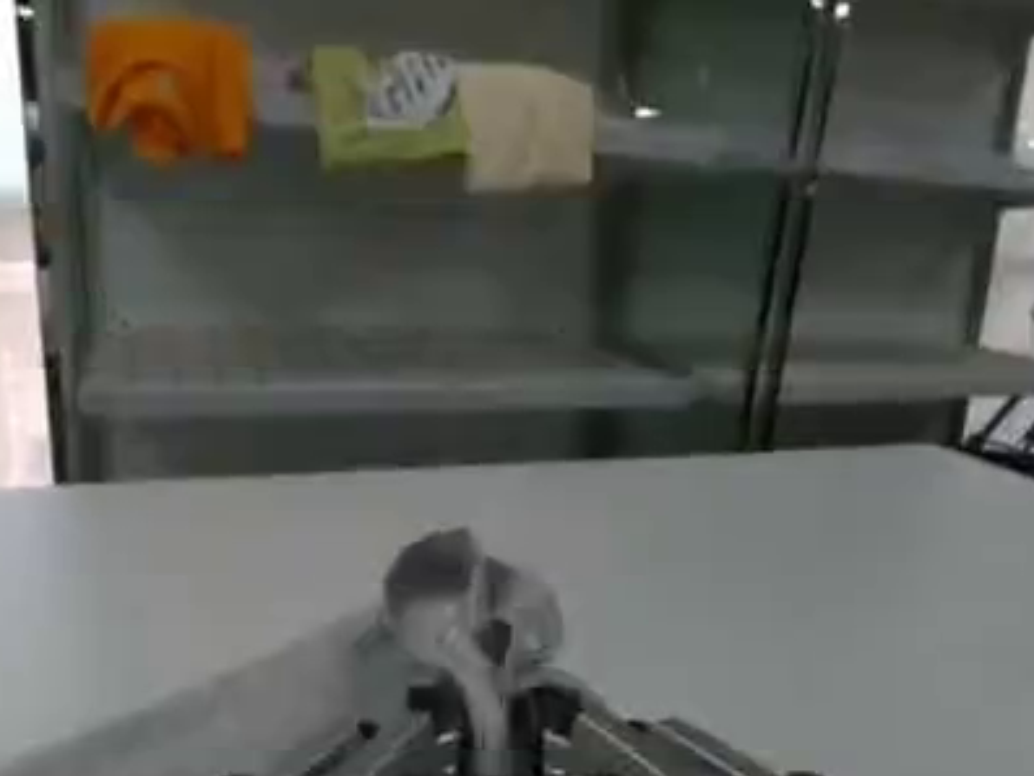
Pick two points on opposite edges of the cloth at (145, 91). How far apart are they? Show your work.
Physical span ≈ 18.3 cm
Endpoints: (87, 91), (251, 91)
Apparent span = 251 - 87 = 164 px
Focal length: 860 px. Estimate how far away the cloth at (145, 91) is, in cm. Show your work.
Depth = focal length × physical span / apparent span = 860 × 18.3 / 164 = 96.0 cm
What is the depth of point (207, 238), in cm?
140.5
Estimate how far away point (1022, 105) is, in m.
1.87
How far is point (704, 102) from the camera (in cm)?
132.3
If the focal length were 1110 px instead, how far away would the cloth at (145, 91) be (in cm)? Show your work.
Depth = focal length × physical span / apparent span = 1110 × 18.3 / 164 = 123.9 cm
